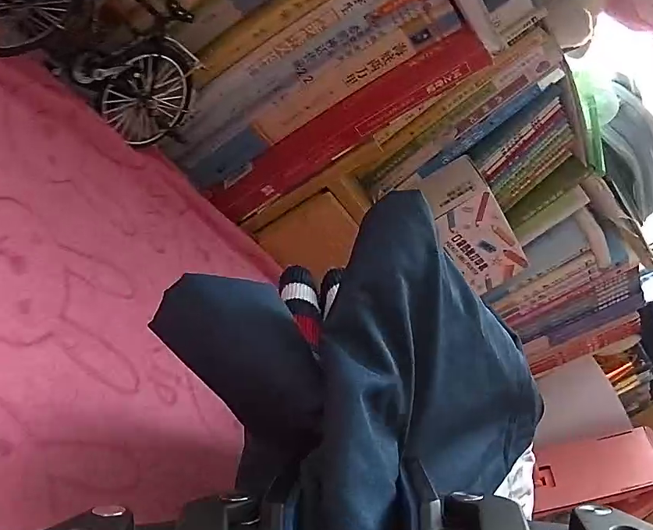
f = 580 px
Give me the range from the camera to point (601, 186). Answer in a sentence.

Relative to the camera, point (601, 186) sits at a depth of 565 millimeters.

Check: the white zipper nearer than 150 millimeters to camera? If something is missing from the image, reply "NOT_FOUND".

NOT_FOUND

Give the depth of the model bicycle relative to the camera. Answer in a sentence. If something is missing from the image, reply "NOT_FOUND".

Measured from the camera, the model bicycle is 315 millimeters away.

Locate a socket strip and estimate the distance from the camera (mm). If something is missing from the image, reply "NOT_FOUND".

NOT_FOUND

